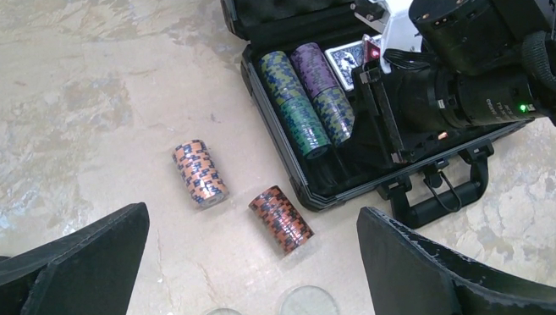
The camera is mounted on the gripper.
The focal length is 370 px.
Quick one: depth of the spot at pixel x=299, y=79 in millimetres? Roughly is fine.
About 463 mm.
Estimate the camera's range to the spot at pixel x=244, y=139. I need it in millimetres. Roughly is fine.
About 449 mm.
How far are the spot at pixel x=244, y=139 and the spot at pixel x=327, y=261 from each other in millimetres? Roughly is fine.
About 172 mm.
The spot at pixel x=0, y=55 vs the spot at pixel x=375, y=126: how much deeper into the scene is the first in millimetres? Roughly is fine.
About 106 mm.
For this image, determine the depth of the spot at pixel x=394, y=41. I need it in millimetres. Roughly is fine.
About 313 mm.
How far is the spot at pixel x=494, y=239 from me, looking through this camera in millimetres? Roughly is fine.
About 444 mm.
